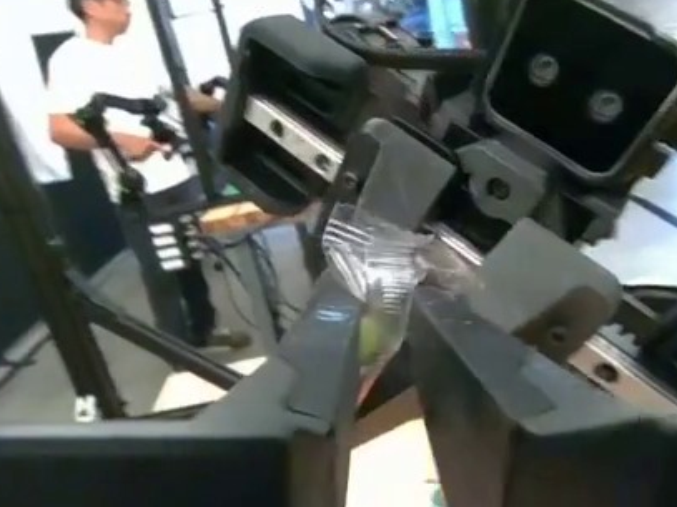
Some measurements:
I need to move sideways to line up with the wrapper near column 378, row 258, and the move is 0.003 m left.
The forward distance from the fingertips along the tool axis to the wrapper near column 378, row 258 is 0.020 m.
